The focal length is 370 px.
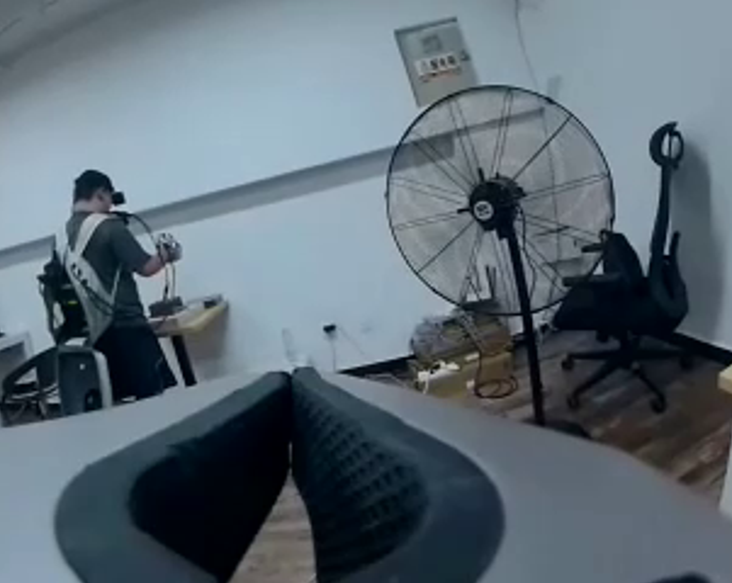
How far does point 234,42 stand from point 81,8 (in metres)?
1.362

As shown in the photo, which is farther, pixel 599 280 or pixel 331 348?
pixel 331 348

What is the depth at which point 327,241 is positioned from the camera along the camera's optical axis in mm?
2525

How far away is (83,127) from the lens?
215.2 centimetres

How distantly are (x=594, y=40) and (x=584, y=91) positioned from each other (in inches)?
12.86

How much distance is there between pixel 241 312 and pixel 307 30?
6.848 ft

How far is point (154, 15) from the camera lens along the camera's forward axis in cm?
199.9

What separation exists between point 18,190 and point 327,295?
2767 millimetres

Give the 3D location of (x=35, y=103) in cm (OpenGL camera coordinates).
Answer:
(-274.4, 145.1, -205.1)

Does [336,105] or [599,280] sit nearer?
[599,280]

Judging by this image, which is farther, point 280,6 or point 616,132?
point 280,6

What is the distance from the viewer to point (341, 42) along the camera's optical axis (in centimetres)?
219.0

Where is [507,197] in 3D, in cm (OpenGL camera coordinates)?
(50.7, 31.1, -129.0)

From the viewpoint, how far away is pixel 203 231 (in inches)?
96.28

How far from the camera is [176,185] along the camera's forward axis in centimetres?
231.8

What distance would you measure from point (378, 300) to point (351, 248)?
0.399 m

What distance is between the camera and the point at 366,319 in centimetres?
266.3

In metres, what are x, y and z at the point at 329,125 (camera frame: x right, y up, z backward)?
(-0.219, 1.102, -2.307)

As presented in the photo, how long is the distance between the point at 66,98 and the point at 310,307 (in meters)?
2.591

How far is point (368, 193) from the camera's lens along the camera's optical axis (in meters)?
2.472

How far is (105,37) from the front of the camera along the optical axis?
1993mm
